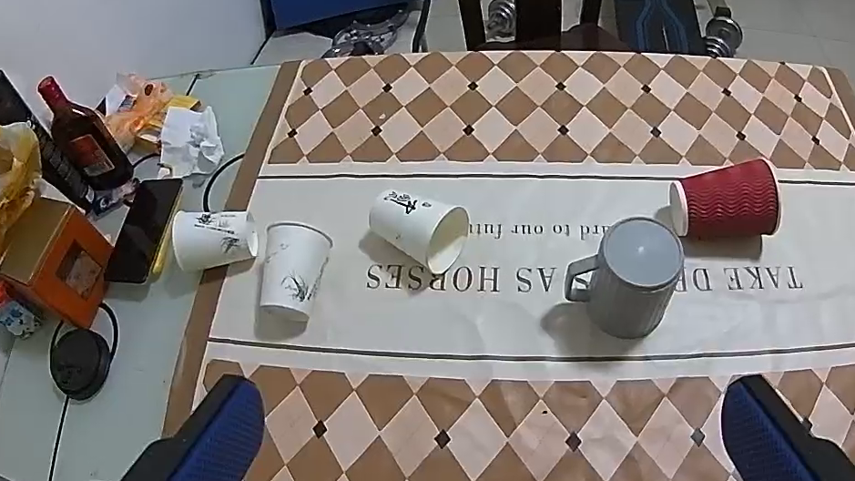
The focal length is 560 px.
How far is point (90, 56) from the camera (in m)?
0.680
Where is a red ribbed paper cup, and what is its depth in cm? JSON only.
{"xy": [727, 199], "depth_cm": 54.4}
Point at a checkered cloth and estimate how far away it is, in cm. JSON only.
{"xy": [559, 445], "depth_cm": 47.6}
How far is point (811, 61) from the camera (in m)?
1.853
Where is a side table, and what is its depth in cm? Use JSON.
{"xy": [31, 418], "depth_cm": 48.0}
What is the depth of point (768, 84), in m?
0.739
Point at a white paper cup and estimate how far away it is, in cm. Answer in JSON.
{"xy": [420, 229], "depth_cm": 54.4}
